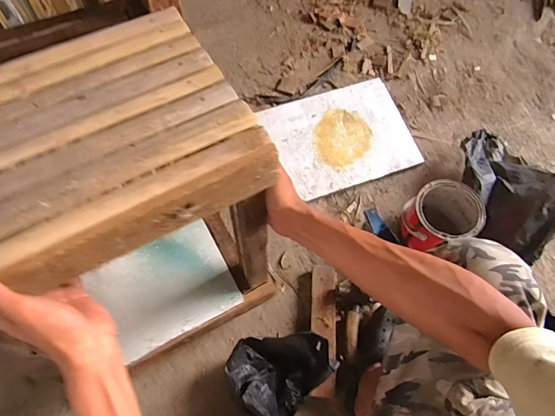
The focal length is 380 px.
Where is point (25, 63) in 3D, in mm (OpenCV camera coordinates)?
(-303, -173, 464)

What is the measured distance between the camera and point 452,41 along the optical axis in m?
1.233

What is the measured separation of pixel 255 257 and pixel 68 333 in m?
0.338

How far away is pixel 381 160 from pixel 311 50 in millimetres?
434

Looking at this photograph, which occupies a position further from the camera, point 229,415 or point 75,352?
point 229,415

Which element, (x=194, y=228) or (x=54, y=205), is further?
(x=194, y=228)

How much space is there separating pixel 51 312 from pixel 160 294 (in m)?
0.438

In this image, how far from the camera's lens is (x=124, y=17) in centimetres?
54.2

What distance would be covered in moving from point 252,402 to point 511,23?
1.431 meters

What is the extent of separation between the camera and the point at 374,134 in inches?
42.53

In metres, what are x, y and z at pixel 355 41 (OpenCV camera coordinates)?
(0.247, -0.521, 1.220)

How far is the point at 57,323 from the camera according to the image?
1.087ft

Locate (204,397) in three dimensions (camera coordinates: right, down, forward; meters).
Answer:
(-0.161, 0.417, 0.807)

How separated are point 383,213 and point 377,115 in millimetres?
293

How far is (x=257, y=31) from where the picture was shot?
1.254 meters

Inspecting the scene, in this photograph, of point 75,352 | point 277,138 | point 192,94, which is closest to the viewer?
point 75,352

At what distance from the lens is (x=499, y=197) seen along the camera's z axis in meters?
0.945

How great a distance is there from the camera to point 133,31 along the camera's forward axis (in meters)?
0.487

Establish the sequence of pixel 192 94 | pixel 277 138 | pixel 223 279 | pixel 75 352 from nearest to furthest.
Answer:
1. pixel 75 352
2. pixel 192 94
3. pixel 223 279
4. pixel 277 138

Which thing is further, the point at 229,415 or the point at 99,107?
the point at 229,415

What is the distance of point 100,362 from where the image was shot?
349 mm

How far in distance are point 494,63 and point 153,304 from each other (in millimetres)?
1254

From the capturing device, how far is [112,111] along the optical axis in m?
0.423
